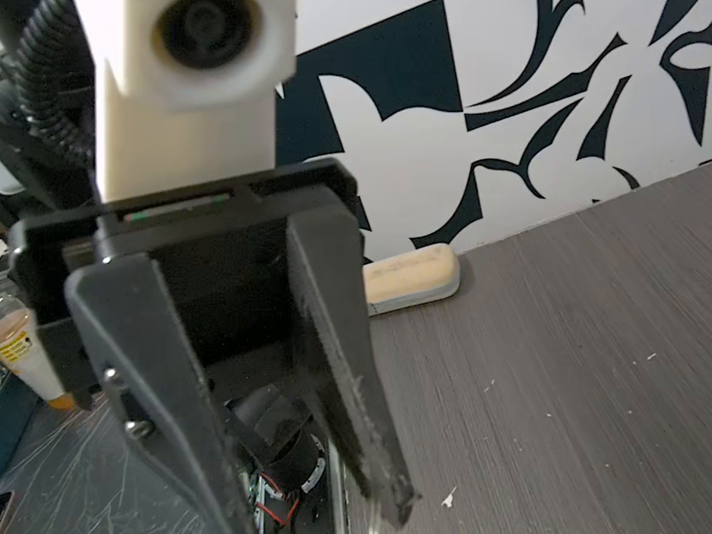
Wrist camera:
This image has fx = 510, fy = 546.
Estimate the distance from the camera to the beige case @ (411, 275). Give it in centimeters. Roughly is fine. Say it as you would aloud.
sixty-six centimetres
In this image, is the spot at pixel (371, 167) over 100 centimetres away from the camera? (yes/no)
no
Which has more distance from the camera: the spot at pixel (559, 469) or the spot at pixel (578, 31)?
the spot at pixel (578, 31)
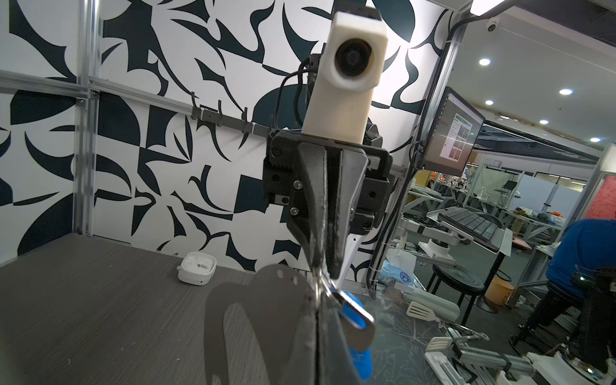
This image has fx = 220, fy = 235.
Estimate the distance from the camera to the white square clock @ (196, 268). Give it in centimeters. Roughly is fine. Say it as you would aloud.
sixty-three centimetres
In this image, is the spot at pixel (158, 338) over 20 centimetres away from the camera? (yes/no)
yes
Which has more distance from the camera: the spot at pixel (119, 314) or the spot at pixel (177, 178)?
the spot at pixel (177, 178)
